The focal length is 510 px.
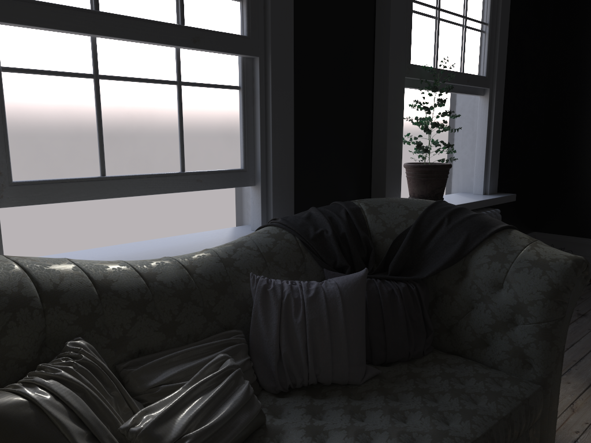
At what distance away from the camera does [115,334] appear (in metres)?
1.80

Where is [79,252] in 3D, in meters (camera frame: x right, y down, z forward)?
(-1.05, 0.10, 2.49)

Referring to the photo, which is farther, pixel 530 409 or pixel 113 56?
pixel 113 56

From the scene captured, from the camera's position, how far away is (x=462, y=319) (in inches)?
96.6

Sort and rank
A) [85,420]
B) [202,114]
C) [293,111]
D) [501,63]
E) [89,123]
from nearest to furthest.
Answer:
[85,420]
[89,123]
[202,114]
[293,111]
[501,63]

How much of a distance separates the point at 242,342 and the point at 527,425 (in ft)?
3.92

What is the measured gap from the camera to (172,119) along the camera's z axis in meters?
2.60

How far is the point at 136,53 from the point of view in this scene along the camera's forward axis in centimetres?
243

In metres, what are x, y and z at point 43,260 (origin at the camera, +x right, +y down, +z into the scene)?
(-0.88, 0.10, 1.78)

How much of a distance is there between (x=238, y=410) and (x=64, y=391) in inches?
20.8

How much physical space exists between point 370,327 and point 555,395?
86 cm

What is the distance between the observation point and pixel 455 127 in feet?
16.8

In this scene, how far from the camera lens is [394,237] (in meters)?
2.57

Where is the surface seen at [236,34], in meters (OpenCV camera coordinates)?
(-0.31, -1.05, 2.73)

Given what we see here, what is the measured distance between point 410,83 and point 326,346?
2587 mm

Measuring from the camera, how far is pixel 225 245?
93.5 inches

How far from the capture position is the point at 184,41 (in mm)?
2508

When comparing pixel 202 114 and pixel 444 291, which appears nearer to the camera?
pixel 444 291

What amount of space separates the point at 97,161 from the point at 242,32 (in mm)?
1058

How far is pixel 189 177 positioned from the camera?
2688 mm

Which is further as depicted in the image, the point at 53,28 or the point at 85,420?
the point at 53,28

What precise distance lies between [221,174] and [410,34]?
1943mm

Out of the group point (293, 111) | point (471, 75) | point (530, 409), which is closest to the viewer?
point (530, 409)
